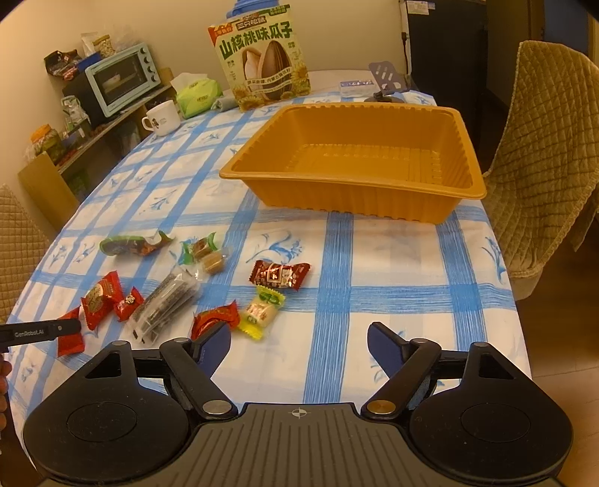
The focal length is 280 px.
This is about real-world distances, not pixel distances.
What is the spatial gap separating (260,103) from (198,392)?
27.70 inches

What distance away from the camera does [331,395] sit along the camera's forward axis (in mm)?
190

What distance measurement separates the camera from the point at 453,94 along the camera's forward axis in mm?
771

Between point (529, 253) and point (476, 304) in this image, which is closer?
point (476, 304)

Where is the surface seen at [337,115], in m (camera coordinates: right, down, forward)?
(0.058, -0.218, 0.387)

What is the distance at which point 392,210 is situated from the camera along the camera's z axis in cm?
27.6

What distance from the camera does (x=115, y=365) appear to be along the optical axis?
0.237 ft

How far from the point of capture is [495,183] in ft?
2.45

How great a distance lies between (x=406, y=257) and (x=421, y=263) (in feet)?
0.05

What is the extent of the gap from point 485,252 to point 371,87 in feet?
1.61

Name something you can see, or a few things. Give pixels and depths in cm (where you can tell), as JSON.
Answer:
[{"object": "brown wrapped sweet", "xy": [281, 275], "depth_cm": 25.4}, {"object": "yellow-green sweet", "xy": [264, 309], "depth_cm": 23.6}, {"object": "red sweet", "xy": [215, 318]}]

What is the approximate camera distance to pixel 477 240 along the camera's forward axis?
24.9 cm

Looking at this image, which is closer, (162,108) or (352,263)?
(352,263)

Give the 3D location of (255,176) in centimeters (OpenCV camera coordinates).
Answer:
(-4.4, -8.4, 27.6)

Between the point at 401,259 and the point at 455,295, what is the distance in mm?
63

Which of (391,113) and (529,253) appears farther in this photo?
(529,253)

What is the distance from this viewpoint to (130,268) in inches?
12.90

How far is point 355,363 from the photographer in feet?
0.67
